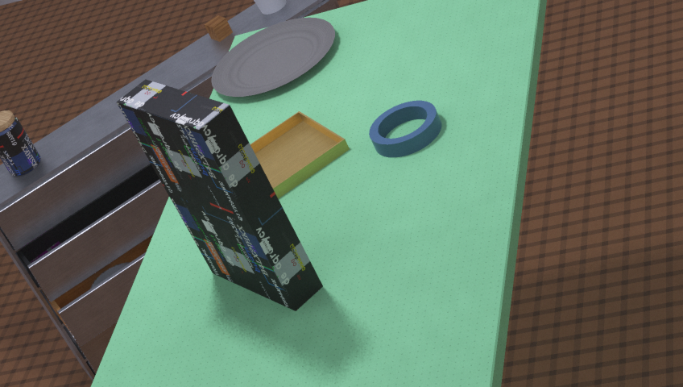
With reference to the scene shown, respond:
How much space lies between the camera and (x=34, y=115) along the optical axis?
4849 mm

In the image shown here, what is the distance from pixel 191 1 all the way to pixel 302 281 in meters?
3.221

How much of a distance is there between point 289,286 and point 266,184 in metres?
0.147

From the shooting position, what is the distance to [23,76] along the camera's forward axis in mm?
5127

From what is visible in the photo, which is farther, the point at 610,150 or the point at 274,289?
the point at 610,150

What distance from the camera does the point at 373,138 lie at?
2.210 meters

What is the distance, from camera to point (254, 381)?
6.254 feet

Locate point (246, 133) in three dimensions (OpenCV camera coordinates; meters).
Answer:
(-0.149, -0.095, 2.416)

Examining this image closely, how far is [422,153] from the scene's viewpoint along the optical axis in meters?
2.173

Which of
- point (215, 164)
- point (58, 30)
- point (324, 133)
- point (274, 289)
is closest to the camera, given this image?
point (215, 164)

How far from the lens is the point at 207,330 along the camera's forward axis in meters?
2.032

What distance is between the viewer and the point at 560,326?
3.094 metres

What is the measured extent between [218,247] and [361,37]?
611 millimetres

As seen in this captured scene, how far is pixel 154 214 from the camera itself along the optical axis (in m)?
3.300

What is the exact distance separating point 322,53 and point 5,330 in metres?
1.723

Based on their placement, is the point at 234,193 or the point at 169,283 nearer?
the point at 234,193

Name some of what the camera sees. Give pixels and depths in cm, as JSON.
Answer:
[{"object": "plate", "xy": [273, 56], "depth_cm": 258.2}]

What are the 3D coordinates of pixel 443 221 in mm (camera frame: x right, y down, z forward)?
(134, 37, 2023)
